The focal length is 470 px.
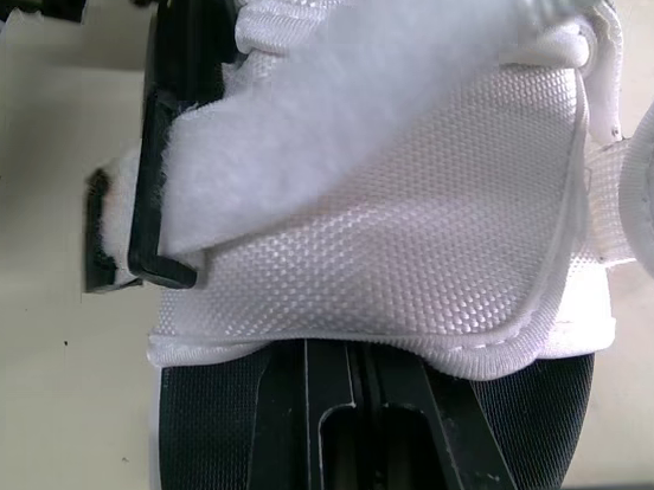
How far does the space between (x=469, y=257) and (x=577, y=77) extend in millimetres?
52

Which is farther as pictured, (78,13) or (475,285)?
(78,13)

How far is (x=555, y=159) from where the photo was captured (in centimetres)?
8.8

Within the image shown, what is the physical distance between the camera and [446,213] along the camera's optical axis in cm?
7.5

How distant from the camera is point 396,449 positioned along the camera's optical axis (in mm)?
61

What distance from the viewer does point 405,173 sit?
0.074 m

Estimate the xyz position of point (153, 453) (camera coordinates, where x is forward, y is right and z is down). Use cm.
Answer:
(9.4, -3.6, 4.4)

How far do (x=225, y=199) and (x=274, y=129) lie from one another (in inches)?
0.48

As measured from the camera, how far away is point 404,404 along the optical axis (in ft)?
0.199

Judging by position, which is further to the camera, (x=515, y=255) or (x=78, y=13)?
(x=78, y=13)

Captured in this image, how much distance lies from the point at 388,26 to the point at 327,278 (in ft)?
0.127

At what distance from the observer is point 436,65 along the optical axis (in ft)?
0.231

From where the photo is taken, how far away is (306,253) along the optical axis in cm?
6.8

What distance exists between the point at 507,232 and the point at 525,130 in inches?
0.86

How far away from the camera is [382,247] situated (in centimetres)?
6.9

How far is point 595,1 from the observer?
0.068m

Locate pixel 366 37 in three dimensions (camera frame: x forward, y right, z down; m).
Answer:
(0.070, 0.006, -0.031)

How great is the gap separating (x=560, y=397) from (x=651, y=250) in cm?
3.4

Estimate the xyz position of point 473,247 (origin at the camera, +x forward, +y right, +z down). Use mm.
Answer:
(75, 24, 1)

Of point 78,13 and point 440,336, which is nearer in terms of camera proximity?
point 440,336

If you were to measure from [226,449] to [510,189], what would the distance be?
0.070 metres
